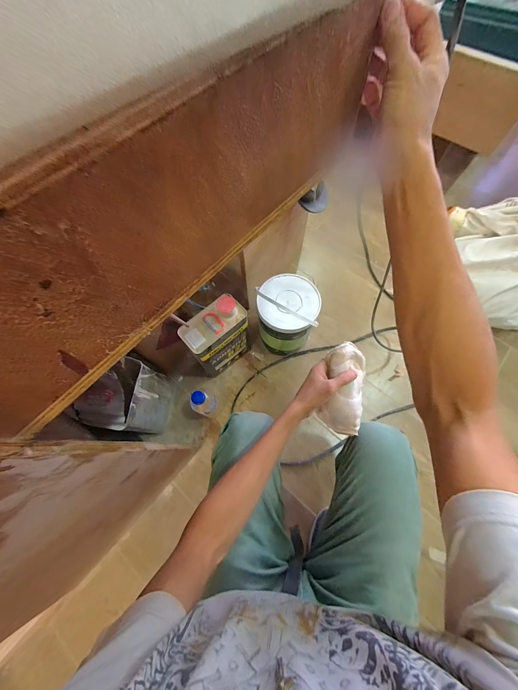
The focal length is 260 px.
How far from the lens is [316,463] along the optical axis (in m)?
0.746

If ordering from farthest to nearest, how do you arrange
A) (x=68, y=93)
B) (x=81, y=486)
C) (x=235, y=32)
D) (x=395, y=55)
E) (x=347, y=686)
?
(x=81, y=486) → (x=395, y=55) → (x=347, y=686) → (x=235, y=32) → (x=68, y=93)

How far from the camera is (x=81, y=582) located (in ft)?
2.170

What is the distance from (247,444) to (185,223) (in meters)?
0.395

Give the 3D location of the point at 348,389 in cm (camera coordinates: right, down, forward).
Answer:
(16.8, 8.4, 48.4)

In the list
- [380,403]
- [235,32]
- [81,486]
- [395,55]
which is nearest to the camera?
[235,32]

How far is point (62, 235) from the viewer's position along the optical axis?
146 mm

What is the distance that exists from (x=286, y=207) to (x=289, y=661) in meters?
0.425

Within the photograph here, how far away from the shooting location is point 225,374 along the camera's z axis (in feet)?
2.750

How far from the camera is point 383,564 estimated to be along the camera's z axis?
0.387 m

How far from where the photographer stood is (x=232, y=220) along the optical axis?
251 millimetres

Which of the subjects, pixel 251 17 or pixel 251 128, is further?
pixel 251 128

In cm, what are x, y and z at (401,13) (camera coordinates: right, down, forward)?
(12.9, -29.9, 23.2)

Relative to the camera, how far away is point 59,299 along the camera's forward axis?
0.545 ft

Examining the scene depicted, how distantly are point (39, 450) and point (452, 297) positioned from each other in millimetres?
402

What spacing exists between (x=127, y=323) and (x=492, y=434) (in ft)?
1.096

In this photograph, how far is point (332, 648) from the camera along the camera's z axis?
207 millimetres

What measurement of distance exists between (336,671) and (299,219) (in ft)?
2.899

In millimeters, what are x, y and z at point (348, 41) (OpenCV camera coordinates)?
(80, -270, 229)

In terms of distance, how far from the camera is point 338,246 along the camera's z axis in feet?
3.642

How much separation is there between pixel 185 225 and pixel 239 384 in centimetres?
66.3

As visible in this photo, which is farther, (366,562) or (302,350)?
(302,350)

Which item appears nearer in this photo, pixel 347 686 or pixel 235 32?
pixel 235 32
